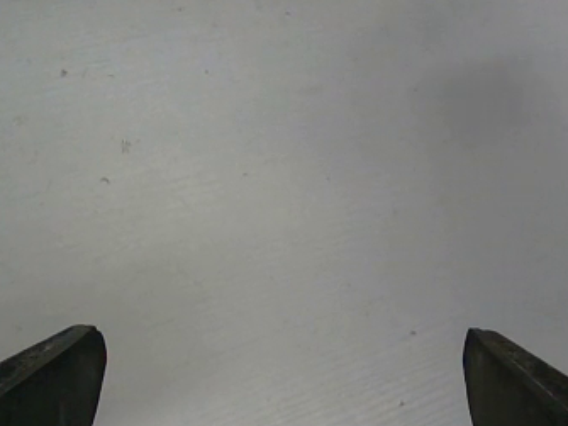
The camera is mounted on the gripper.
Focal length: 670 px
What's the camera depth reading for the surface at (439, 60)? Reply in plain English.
Roughly 38.6 cm.

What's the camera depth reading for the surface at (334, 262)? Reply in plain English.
Roughly 34.6 cm.

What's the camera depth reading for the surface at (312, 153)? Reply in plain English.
Roughly 35.4 cm.

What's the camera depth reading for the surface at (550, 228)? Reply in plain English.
Roughly 38.5 cm.

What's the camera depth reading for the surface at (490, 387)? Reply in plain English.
Roughly 12.5 cm.

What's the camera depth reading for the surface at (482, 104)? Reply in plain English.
Roughly 38.8 cm.

